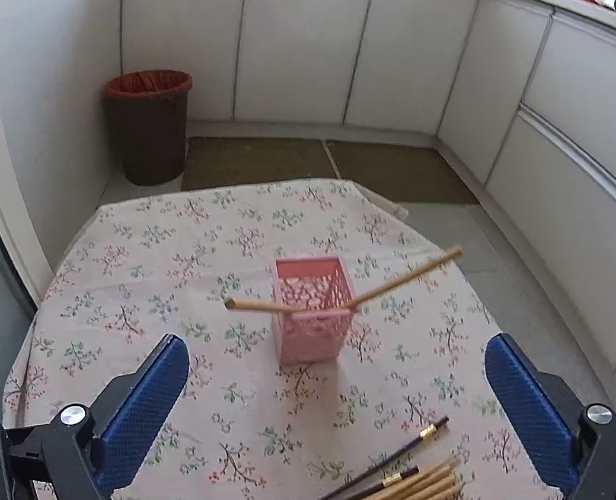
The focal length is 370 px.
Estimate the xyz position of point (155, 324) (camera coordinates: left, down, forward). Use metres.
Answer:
(0.184, 0.090, 0.408)

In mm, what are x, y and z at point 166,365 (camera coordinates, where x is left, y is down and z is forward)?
(42, 34, 99)

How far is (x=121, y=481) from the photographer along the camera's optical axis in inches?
2.62

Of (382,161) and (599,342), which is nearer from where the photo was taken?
(599,342)

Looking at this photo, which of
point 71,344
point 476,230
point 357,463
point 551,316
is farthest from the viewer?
point 476,230

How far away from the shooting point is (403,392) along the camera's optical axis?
0.383m

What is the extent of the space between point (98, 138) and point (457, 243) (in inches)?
43.37

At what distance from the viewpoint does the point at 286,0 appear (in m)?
0.947

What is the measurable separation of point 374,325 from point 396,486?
0.677ft

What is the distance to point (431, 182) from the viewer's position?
125.5 centimetres

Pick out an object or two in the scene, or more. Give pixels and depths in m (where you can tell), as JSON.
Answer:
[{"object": "brown bin", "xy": [150, 126], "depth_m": 0.895}, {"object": "pink lattice holder", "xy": [313, 310]}, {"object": "floral tablecloth", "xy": [162, 265], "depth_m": 0.475}]

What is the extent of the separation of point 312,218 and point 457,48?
3.379 ft

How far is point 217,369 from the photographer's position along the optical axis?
37.9 cm

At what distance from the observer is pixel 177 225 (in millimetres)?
529

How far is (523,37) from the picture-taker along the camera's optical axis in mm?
822

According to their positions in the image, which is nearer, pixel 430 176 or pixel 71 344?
pixel 71 344

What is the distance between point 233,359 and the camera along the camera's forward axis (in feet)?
1.285

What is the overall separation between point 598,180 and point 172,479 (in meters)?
0.979
